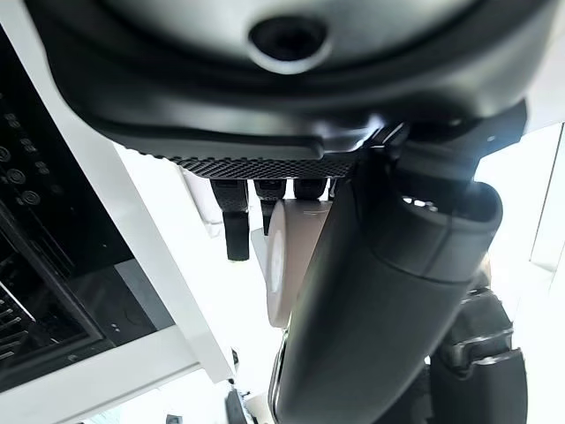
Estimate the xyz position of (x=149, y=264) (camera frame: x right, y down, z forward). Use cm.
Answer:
(-19.8, 5.7, 36.4)

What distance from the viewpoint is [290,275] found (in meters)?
0.122

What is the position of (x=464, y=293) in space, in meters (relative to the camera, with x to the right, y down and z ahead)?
(0.039, 0.016, 0.061)

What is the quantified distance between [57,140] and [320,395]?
36.9 centimetres

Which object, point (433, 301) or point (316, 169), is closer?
point (433, 301)

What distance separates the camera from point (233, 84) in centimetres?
4.8

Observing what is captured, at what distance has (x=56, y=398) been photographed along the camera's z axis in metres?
0.441

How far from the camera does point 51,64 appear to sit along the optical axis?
1.85 inches

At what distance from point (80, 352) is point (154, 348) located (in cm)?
10.6

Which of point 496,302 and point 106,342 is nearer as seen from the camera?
point 496,302

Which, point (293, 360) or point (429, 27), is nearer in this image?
point (429, 27)

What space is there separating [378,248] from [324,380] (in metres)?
0.047

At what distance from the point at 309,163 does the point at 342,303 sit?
0.042 metres

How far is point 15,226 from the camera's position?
0.319m

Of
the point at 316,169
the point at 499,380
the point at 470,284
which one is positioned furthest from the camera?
the point at 499,380

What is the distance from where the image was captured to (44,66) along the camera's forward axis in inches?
9.82

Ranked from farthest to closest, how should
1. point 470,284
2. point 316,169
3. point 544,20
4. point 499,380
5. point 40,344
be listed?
point 40,344 → point 499,380 → point 316,169 → point 470,284 → point 544,20

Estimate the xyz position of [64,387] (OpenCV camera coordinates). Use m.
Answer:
(-0.382, 0.271, 0.436)

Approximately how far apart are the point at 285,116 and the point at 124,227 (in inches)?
13.94

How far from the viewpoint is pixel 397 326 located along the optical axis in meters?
0.066

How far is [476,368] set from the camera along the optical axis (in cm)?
13.3

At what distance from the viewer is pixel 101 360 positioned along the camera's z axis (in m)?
0.436

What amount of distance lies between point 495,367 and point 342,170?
0.421ft
